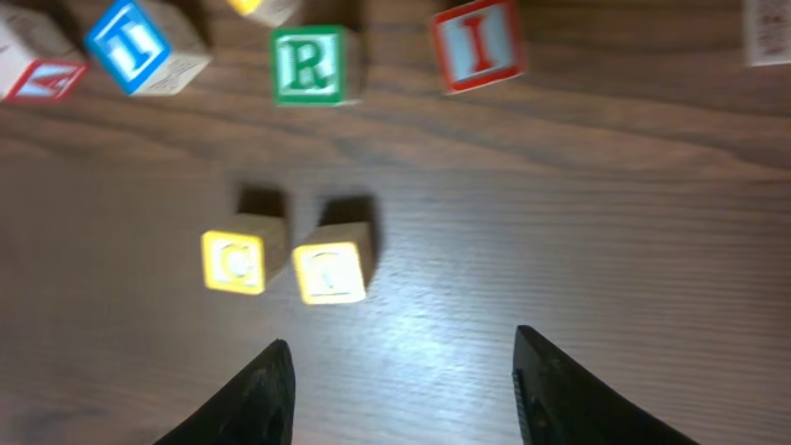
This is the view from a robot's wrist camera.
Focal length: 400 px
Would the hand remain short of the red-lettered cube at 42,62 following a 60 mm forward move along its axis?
Yep
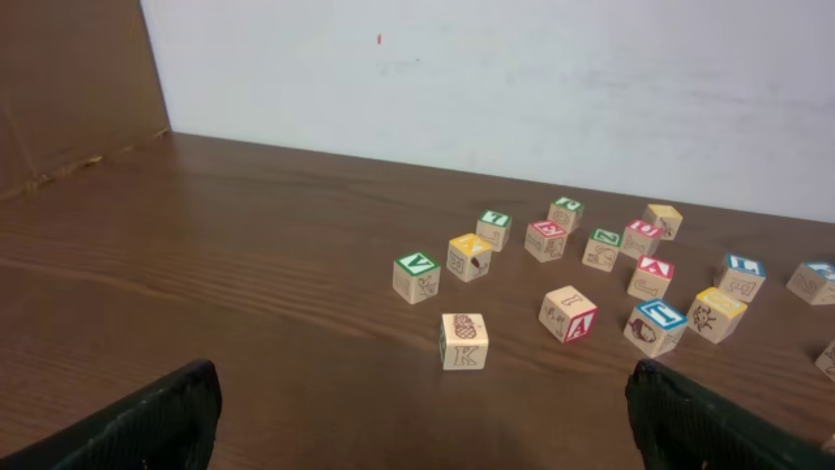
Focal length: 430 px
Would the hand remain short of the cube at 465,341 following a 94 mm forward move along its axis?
Yep
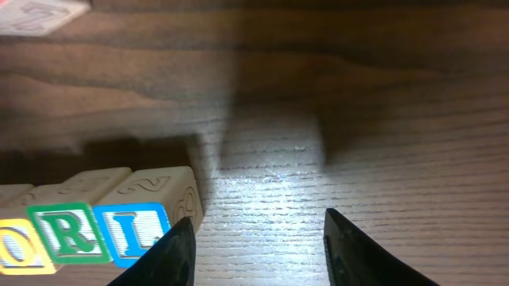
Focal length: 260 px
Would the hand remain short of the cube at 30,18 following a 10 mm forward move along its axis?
Yep
